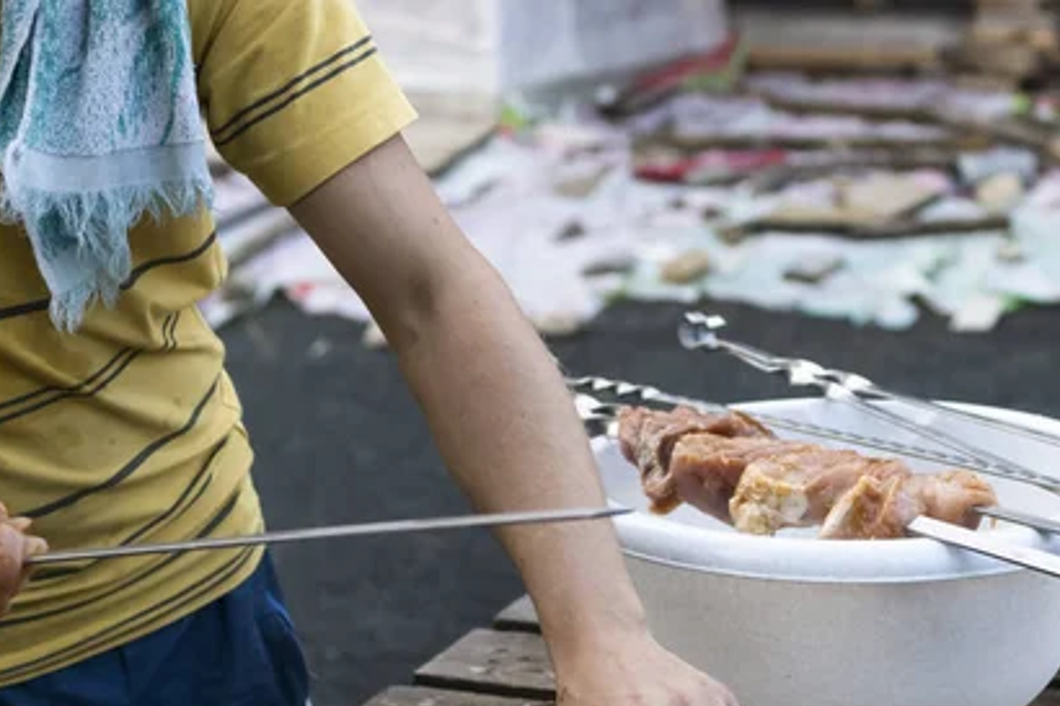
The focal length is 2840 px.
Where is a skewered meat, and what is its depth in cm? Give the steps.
Location: (787, 479)
Edge pixels: (621, 448), (994, 502)
Apparent span = sqrt((994 - 621)^2 + (502 - 448)^2) = 377 px
Actual span ≈ 23.5 cm
Depth = focal length * actual span / apparent span = 2840 * 23.5 / 377 = 177.0 cm
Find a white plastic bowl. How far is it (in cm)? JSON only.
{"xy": [877, 596], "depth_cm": 168.4}
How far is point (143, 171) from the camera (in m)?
1.679
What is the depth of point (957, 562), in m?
1.679
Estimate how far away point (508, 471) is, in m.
1.612
